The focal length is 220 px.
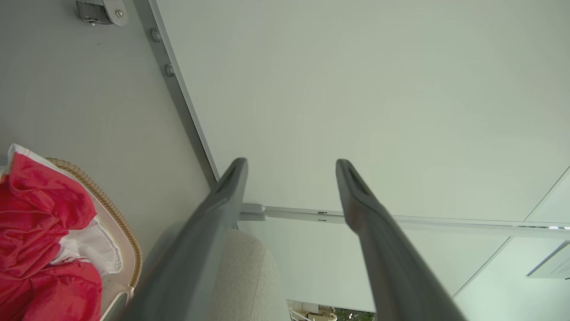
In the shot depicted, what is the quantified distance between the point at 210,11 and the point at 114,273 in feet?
1.93

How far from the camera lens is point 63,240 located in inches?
13.46

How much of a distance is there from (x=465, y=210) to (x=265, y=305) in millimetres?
751

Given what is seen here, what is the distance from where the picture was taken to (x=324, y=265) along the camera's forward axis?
118.6 cm

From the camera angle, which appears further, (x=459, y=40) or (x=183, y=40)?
(x=183, y=40)

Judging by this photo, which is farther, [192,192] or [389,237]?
[192,192]

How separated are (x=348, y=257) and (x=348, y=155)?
674mm

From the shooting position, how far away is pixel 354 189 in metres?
0.09

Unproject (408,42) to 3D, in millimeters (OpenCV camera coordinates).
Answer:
(272, -247, 472)

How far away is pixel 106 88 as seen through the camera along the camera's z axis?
474 millimetres

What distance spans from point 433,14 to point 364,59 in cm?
15.6

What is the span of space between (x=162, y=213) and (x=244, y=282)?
0.33 m

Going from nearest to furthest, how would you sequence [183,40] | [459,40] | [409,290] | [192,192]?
[409,290]
[459,40]
[183,40]
[192,192]

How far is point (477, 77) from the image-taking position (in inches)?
18.95

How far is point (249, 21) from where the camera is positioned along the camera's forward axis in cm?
50.1

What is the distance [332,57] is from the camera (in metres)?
0.52

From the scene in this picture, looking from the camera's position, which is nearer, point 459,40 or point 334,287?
point 459,40

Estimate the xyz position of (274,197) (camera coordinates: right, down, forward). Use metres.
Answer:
(-0.045, 0.180, 0.883)

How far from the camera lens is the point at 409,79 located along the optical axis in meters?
0.52

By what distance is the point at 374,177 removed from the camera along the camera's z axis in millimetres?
735

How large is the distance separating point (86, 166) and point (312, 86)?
0.55 meters

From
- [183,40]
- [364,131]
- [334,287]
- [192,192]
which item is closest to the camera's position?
[183,40]

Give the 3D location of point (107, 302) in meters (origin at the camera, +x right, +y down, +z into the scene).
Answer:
(-0.315, 0.263, 0.360)
